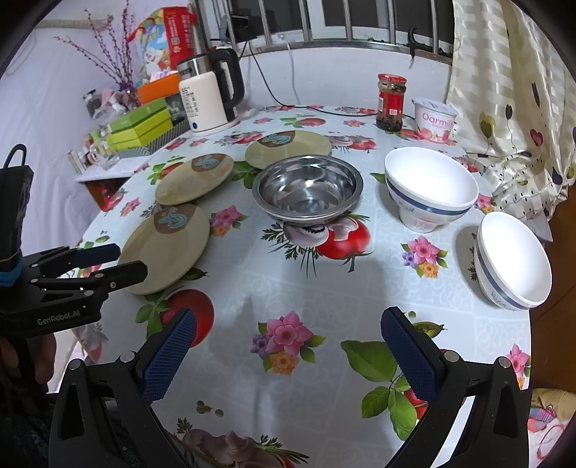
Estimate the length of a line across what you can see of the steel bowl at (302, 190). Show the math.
Real span ≈ 12.3 cm
Opposite edges: (253, 193), (363, 187)
Apparent span = sqrt((363 - 253)^2 + (193 - 187)^2) = 110 px
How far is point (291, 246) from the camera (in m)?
0.239
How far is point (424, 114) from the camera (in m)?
0.350
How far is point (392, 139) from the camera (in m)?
0.391
